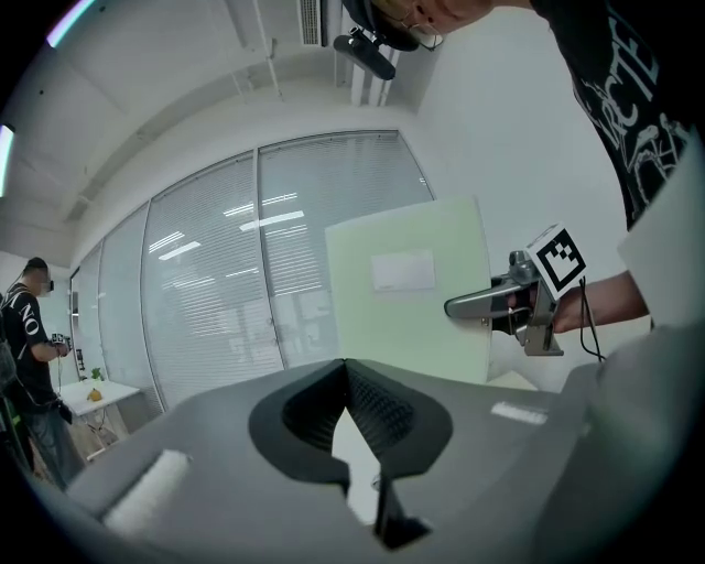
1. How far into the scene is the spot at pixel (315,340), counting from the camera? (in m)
Around 0.821 metres.
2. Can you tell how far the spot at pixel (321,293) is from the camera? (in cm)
Around 84.9 centimetres.
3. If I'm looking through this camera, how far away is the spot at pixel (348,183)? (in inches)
Around 37.1 inches.
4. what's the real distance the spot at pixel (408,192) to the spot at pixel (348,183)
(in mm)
Around 383 millimetres.
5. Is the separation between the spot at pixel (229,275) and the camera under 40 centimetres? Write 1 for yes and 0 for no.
0
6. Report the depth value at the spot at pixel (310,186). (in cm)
Around 92.3 centimetres.
